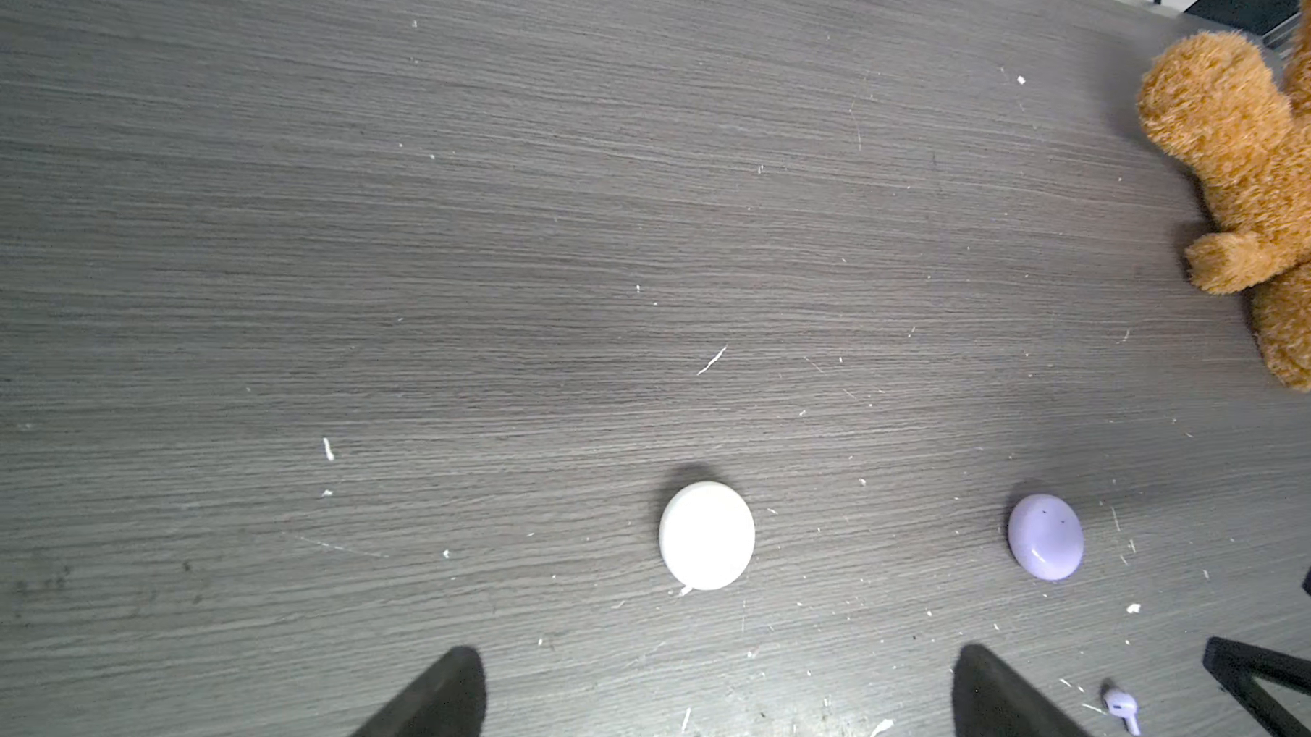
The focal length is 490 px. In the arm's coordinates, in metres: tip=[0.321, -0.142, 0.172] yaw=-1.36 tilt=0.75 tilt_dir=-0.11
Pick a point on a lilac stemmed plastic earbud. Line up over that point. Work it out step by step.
Lilac stemmed plastic earbud: pixel (1122, 704)
Where the gripper would land: (617, 587)
Offset right in the image ≈ 0.318 m
Offset up in the image ≈ -0.079 m
Image right, in the arm's axes = (cos(yaw), sin(yaw)) = (cos(-1.36), sin(-1.36)) = (0.209, -0.978)
Image up, in the arm's axes = (-sin(yaw), cos(yaw)) = (0.978, 0.209)
Move = offset right * image right + offset up * image up = 0.318 * (0.209, -0.978) + (-0.079) * (0.978, 0.209) = (-0.011, -0.328) m
Goal = tip + move = (0.321, -0.142) + (-0.011, -0.328) = (0.310, -0.470) m
Length of the move = sqrt((-0.011)^2 + (-0.328)^2) = 0.328 m
Already lined up (within 0.02 m)? 0.328 >= 0.02, so no
